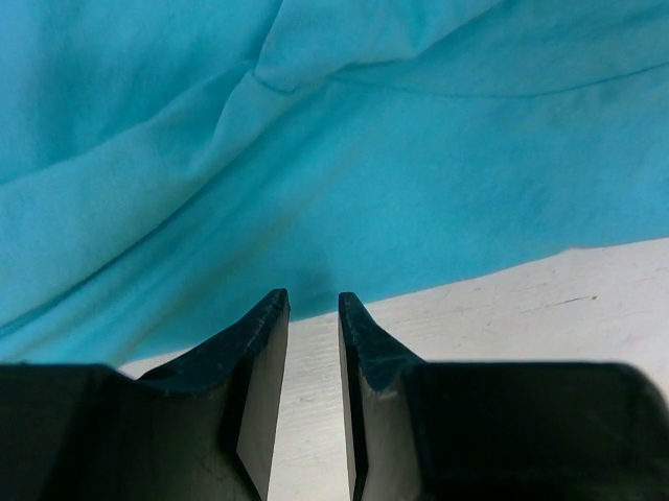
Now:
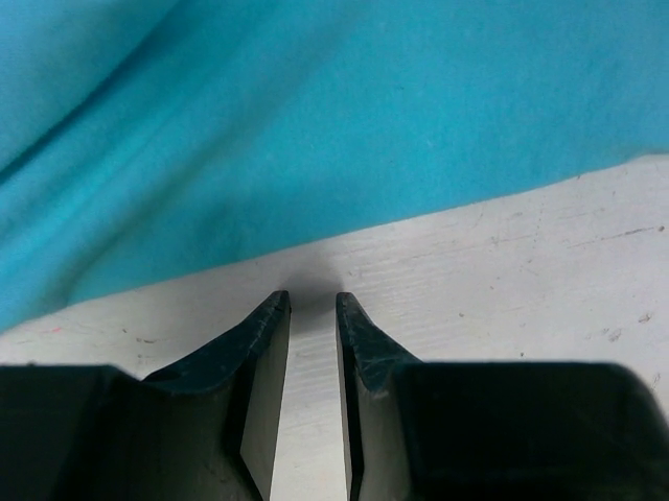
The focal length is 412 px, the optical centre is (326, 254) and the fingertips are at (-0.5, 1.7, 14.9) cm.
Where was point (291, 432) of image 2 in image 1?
[294, 463]
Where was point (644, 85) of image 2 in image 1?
[564, 201]
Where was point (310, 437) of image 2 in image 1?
[311, 468]
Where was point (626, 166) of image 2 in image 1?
[558, 255]
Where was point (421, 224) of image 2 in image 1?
[401, 301]
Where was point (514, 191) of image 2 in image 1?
[472, 276]
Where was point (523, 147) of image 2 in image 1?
[476, 246]
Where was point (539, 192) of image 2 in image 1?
[492, 276]
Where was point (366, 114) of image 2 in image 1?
[358, 223]
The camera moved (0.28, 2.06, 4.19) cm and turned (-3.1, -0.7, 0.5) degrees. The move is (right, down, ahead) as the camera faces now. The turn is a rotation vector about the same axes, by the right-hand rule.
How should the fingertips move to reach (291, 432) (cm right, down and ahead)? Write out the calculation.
Same point in image 1: (294, 463)
Lens distortion: small, but the shift is too small to rely on once the turn is undone
Estimated depth ≈ 18.0 cm
Right of the camera = (x - centre x) × depth / focal length = (291 - 326) × 18.0 / 412 = -1.5 cm
Down from the camera = (y - centre y) × depth / focal length = (432 - 254) × 18.0 / 412 = 7.8 cm
From the fingertips = (right, down, depth) - fingertips = (-1.5, 7.8, 18.0) - (-0.5, 1.7, 14.9) = (-1.0, 6.1, 3.1) cm
Is that point where the fingertips would close? no
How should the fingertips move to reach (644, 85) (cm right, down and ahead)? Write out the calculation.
Same point in image 1: (564, 201)
Lens distortion: small
Corrected for the turn = (564, 201) rotated by (3.1, 0.7, -0.5) degrees = (572, 176)
Shift in y = 176 - 85 = 91 px
Pixels from centre = 176 - 254 = -78 px
Depth = (focal length × move down - pixels from centre × move ahead) / shift = (412 × 2.06 - (-78) × 4.19) / 91 = (848.72 - (-326.82)) / 91 = 1175.54 / 91 = 12.9 cm
Right of the camera ≈ 10.1 cm
Down from the camera ≈ -5.4 cm
From the fingertips = (right, down, depth) - fingertips = (10.1, -5.4, 12.9) - (-0.5, 1.7, 14.9) = (10.6, -7.1, -2.0) cm
Is that point where the fingertips would close? no
